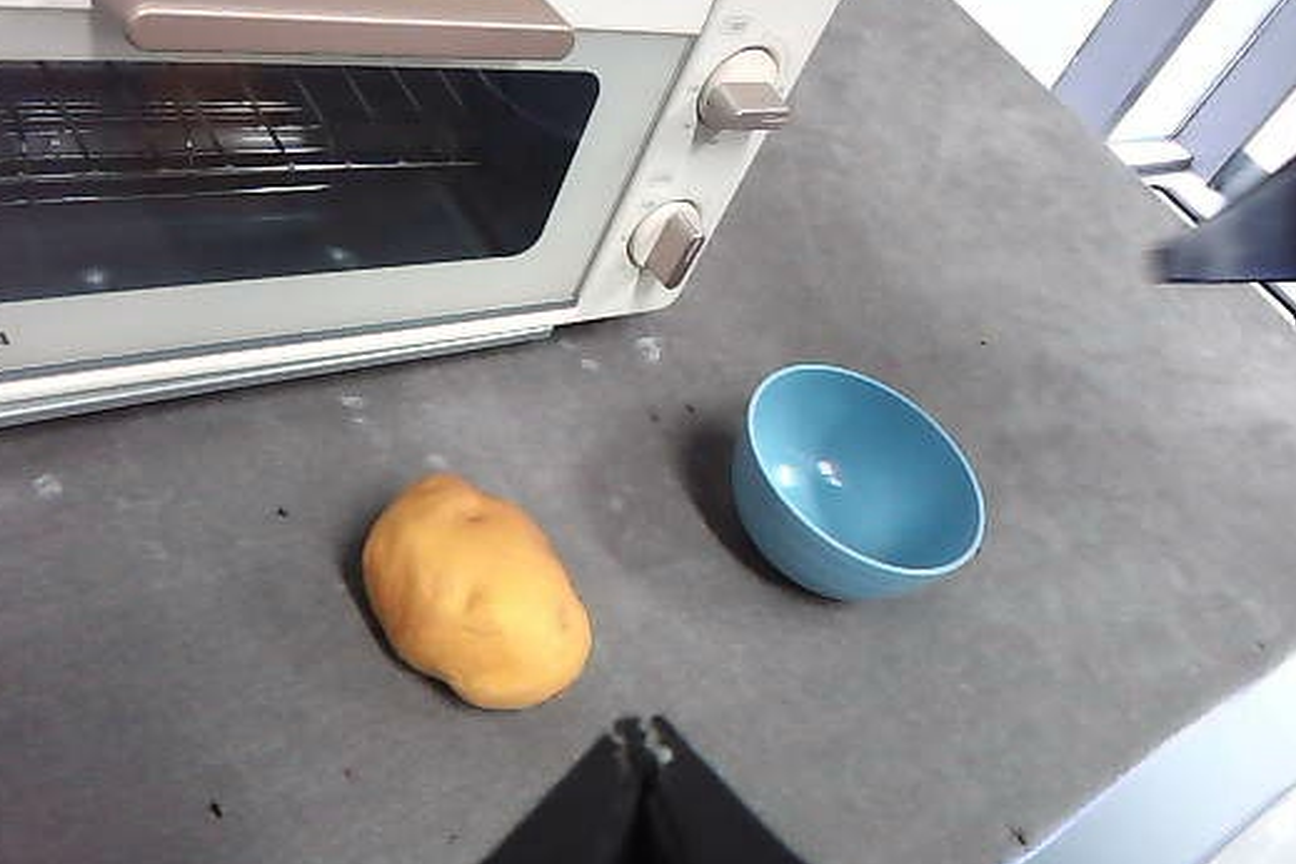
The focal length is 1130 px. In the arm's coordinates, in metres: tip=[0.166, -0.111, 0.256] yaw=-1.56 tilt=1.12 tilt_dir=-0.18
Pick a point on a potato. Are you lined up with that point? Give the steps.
Potato: pixel (480, 593)
Spot straight below the gripper: below the picture
Gap right in the picture ~ 0.018 m
Gap up in the picture ~ 0.185 m
Picture right, in the arm's axes = (cos(yaw), sin(yaw)) = (cos(-1.56), sin(-1.56)) = (0.011, -1.000)
Picture up, in the arm's axes = (-sin(yaw), cos(yaw)) = (1.000, 0.011)
Move = gap right * picture right + gap up * picture up = 0.018 * (0.011, -1.000) + 0.185 * (1.000, 0.011) = (0.185, -0.016) m
Goal = tip + move = (0.166, -0.111) + (0.185, -0.016) = (0.351, -0.127) m
Distance to move = sqrt(0.185**2 + (-0.016)**2) = 0.186 m
Lined up (within 0.02 m)? 0.186 >= 0.02, so no
